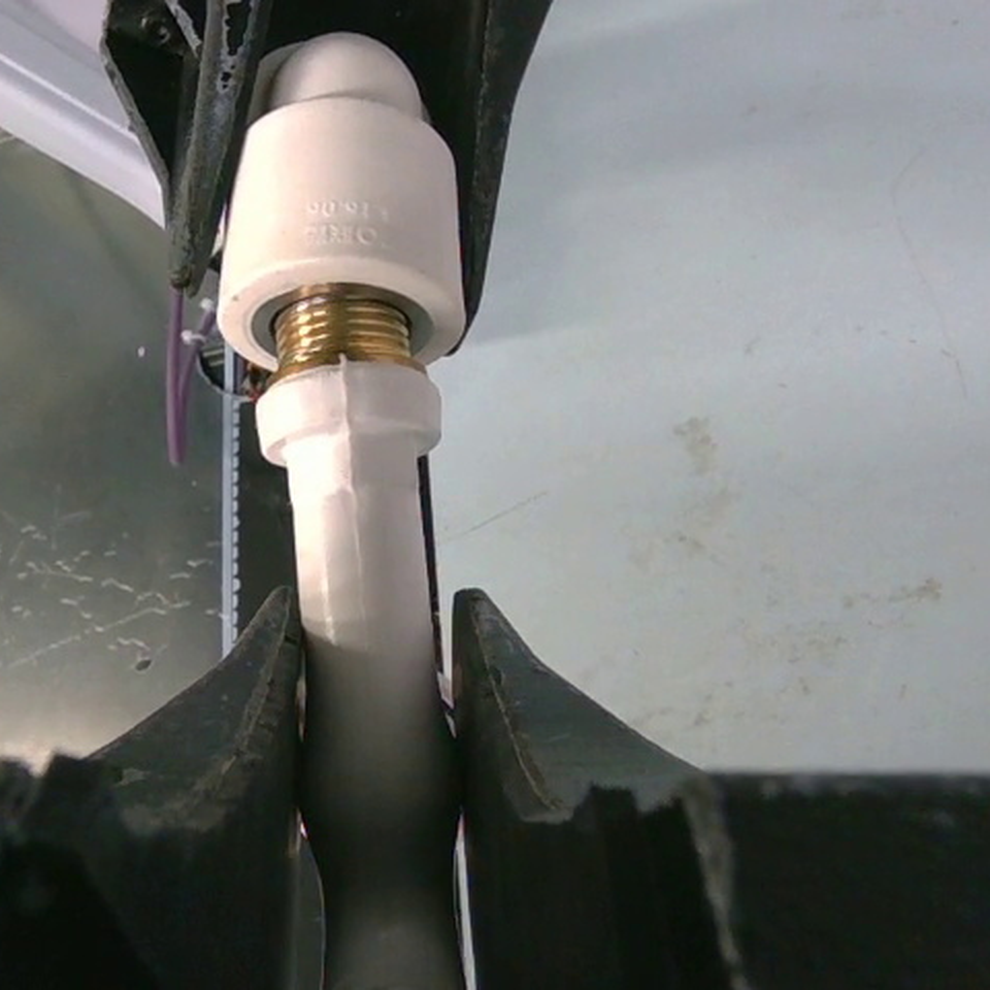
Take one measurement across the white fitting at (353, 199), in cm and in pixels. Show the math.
True size ~ 3.4 cm
Opposite edges: (231, 204), (456, 195)
Size in the image = sqrt((456 - 231)**2 + (204 - 195)**2) = 225 px
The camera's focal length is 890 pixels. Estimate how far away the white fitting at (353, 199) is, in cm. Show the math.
Distance = focal length * true size / size in the image = 890 * 3.4 / 225 = 13.4 cm
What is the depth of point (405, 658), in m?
0.117
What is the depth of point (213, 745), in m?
0.083
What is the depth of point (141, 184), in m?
0.467
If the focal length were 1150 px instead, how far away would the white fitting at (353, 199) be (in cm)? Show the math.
Distance = focal length * true size / size in the image = 1150 * 3.4 / 225 = 17.4 cm
